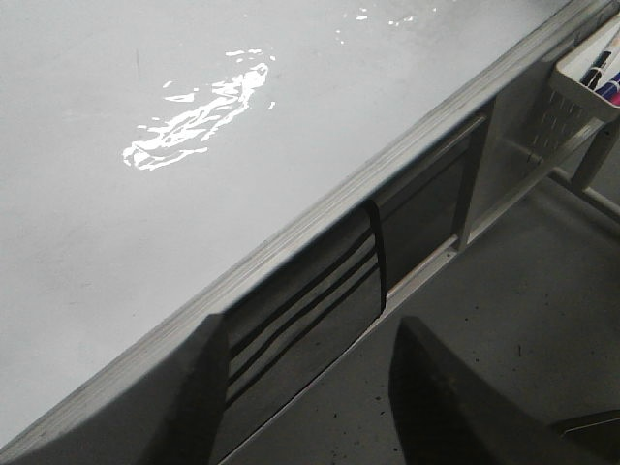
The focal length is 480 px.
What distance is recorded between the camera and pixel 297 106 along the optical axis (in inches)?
11.59

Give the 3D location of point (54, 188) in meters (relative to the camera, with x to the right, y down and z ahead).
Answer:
(-0.131, -0.013, 0.247)

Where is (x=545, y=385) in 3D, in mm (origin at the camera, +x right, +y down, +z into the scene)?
(487, 357, 1000)

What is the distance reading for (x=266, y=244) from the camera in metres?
0.30

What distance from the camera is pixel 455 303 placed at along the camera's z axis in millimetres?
1120

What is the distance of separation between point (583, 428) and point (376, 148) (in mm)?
805

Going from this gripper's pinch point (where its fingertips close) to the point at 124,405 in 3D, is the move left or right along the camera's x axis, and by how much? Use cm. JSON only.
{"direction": "left", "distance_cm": 2.8}

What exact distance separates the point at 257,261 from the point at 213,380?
202 mm

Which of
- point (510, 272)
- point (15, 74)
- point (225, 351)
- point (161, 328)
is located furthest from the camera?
point (510, 272)

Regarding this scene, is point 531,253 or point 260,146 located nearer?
point 260,146

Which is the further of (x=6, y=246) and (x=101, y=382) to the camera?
(x=101, y=382)

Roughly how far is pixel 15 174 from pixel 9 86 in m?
0.04

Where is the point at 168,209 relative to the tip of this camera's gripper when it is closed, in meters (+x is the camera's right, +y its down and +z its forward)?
(-0.081, -0.035, 0.155)

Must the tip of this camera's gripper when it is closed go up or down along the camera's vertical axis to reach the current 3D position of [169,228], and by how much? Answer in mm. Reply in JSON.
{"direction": "up", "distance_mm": 24}

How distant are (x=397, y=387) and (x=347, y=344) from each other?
0.56 meters

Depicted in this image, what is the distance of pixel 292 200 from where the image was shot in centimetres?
30.3

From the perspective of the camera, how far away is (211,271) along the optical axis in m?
0.29

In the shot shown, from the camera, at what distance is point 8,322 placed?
249 mm

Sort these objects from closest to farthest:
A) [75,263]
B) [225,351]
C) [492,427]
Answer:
[492,427]
[225,351]
[75,263]

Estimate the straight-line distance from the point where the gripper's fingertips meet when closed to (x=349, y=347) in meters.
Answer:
0.59

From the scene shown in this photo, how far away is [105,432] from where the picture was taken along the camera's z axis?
67mm

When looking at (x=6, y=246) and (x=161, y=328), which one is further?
(x=161, y=328)

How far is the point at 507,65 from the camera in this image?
351 millimetres

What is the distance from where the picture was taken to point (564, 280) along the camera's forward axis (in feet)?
3.66

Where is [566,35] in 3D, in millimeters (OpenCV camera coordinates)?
(193, -134, 365)

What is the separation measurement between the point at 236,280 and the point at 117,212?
0.08 m
